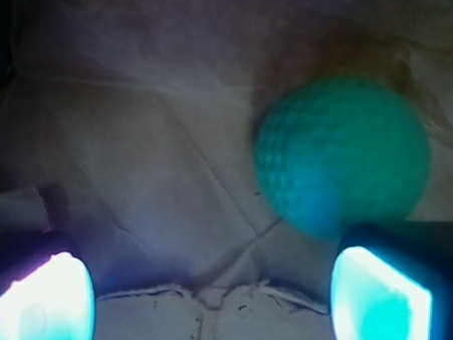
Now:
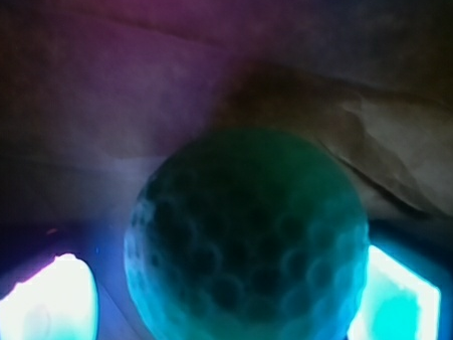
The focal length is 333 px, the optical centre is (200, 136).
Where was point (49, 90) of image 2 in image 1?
[185, 32]
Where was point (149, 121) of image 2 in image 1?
[253, 59]
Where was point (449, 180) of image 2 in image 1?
out of view
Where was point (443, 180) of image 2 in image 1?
out of view
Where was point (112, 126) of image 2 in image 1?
[226, 62]
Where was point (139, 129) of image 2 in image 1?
[245, 65]
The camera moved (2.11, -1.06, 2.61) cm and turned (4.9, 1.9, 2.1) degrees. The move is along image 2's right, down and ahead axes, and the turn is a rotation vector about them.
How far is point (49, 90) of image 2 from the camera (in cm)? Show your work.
In image 1: (185, 32)
Lens distortion: small
Corrected for the turn = (185, 32) rotated by (-4.9, -1.9, -2.1) degrees = (171, 63)
Parallax in x = 171 - 49 = 122 px
Pixels from centre = 171 - 200 = -29 px
Depth = (focal length * move right - pixels from centre * move ahead) / parallax = (333 * 2.11 - (-29) * 2.61) / 122 = (702.63 - (-75.69)) / 122 = 778.32 / 122 = 6.4 cm
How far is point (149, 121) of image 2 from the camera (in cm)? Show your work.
In image 1: (253, 59)
Lens distortion: small
Corrected for the turn = (253, 59) rotated by (-4.9, -1.9, -2.1) degrees = (239, 87)
Parallax in x = 239 - 149 = 90 px
Pixels from centre = 239 - 200 = 39 px
Depth = (focal length * move right - pixels from centre * move ahead) / parallax = (333 * 2.11 - 39 * 2.61) / 90 = (702.63 - 101.79) / 90 = 600.84 / 90 = 6.7 cm
